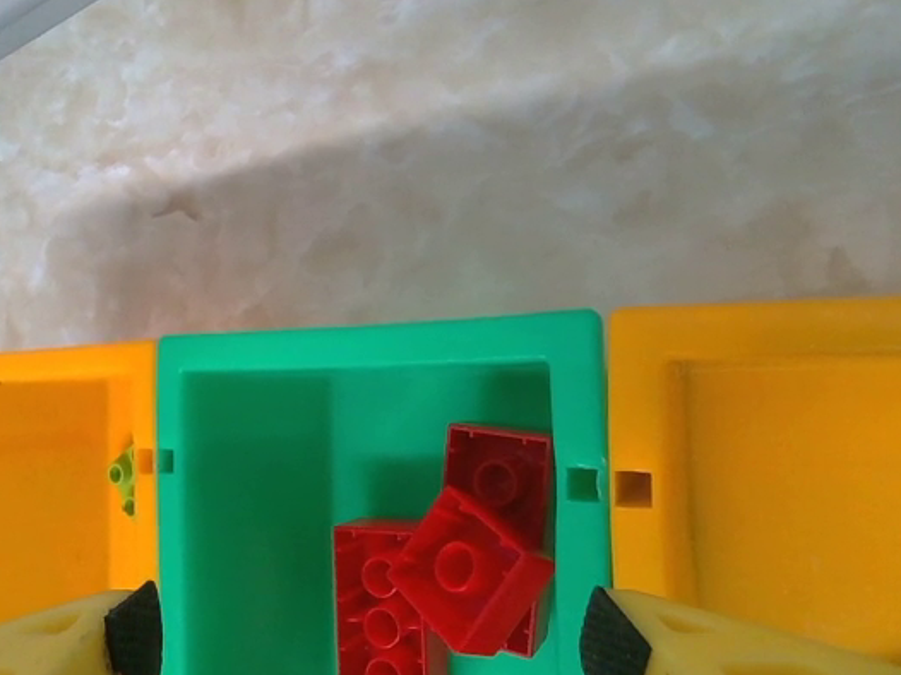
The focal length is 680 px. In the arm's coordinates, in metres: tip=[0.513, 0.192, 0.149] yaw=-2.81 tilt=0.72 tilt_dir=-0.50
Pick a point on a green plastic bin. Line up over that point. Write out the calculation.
Green plastic bin: pixel (382, 331)
Going straight down, the gripper lands at: (583, 502)
Gap right in the image ~ -0.027 m
Gap up in the image ~ 0.047 m
Image right, in the arm's axes = (cos(yaw), sin(yaw)) = (cos(-2.81), sin(-2.81)) = (-0.946, -0.326)
Image up, in the arm's axes = (-sin(yaw), cos(yaw)) = (0.326, -0.946)
Move = gap right * image right + gap up * image up = -0.027 * (-0.946, -0.326) + 0.047 * (0.326, -0.946) = (0.041, -0.036) m
New position = tip + move = (0.513, 0.192) + (0.041, -0.036) = (0.554, 0.156) m
Distance to move = sqrt(0.041**2 + (-0.036)**2) = 0.055 m
Lined up before moving (within 0.02 m)? 0.055 >= 0.02, so no
